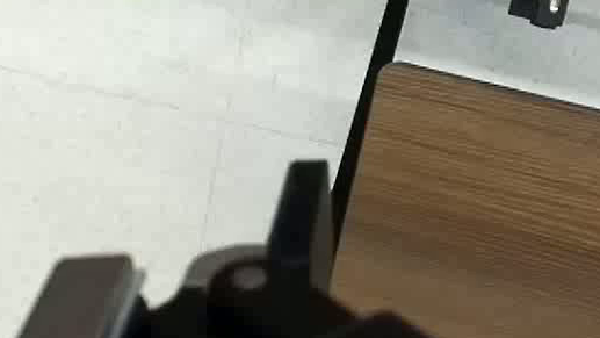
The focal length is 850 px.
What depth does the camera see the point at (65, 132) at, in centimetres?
149.5 centimetres
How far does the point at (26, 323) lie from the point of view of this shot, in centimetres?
11.1 centimetres
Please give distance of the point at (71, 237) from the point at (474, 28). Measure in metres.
0.775 metres
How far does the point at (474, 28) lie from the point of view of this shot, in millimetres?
1339 millimetres
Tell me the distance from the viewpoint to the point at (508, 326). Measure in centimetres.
69.1 centimetres
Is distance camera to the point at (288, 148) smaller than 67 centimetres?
no
